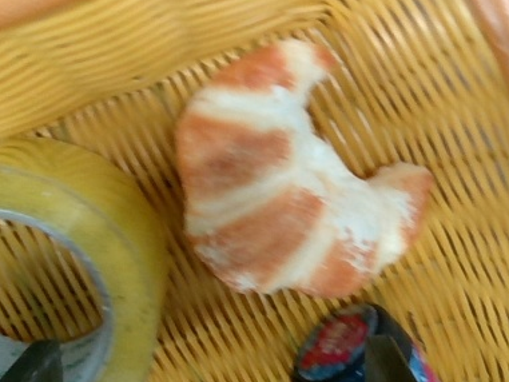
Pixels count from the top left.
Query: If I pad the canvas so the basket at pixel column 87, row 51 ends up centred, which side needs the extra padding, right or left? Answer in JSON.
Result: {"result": "left"}
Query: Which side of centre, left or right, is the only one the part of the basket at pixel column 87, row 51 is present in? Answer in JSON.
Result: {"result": "left"}
